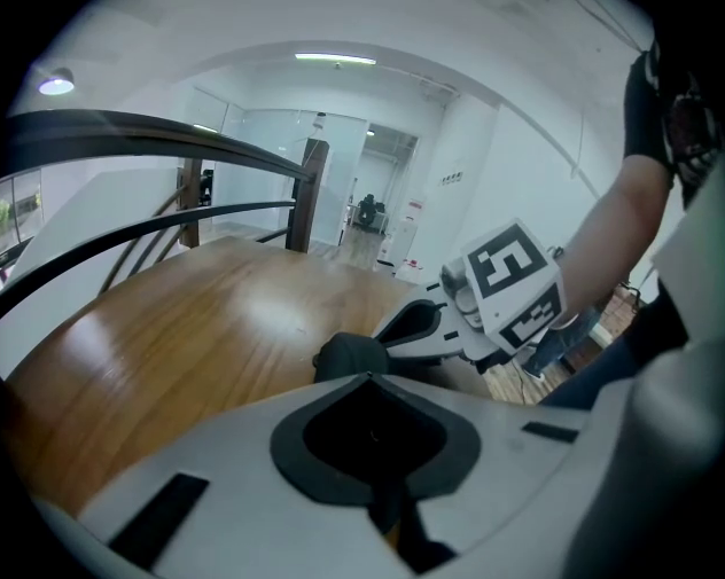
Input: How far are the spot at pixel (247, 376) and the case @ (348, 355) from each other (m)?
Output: 0.102 metres
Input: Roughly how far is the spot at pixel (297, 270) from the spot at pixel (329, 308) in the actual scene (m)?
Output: 0.137 metres
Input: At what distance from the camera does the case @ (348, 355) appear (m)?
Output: 0.137 metres
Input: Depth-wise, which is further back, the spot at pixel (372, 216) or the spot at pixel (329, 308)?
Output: the spot at pixel (372, 216)
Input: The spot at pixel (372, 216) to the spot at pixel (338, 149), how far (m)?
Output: 2.696 metres
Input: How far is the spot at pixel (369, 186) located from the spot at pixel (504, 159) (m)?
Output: 4.523 metres
